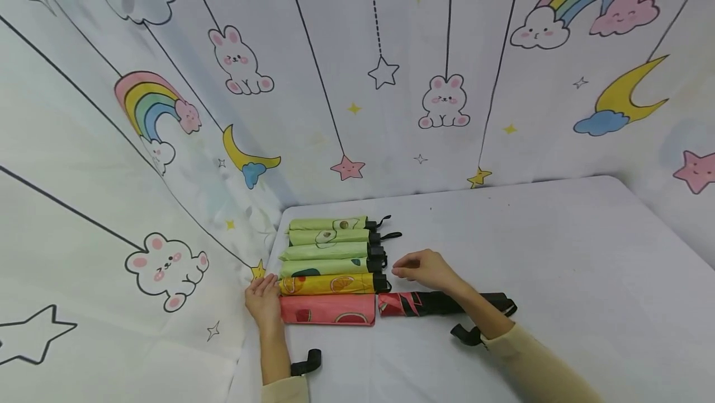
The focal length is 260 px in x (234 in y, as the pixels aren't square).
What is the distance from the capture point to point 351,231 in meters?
0.712

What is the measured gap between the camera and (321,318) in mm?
596

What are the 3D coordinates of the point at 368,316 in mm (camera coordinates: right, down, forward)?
(25, 281, 580)

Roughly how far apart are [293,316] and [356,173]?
1.486 ft

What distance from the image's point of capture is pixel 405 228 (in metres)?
0.748

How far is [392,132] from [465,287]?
0.427 metres

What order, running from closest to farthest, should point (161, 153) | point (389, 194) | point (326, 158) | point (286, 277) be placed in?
point (161, 153) < point (286, 277) < point (326, 158) < point (389, 194)

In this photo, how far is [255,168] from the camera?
76.9 centimetres

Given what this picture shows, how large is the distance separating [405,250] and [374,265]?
10.9 cm

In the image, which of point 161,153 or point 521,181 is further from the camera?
point 521,181

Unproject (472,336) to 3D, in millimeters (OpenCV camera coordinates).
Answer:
(205, 267, 472)

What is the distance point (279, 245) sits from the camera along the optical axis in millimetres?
784

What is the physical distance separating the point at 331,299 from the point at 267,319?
0.154 metres

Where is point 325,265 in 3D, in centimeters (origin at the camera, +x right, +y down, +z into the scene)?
(-7.9, 17.7, 65.5)

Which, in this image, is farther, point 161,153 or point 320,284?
point 320,284

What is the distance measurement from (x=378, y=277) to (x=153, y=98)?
599mm

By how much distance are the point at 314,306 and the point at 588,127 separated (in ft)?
2.678

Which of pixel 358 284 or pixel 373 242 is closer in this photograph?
pixel 358 284

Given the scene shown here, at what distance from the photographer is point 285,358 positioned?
49.6cm

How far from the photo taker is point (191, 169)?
0.516 meters

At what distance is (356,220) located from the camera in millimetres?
754

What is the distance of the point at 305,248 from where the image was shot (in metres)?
0.708

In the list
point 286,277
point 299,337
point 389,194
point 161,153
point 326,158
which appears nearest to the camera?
point 161,153
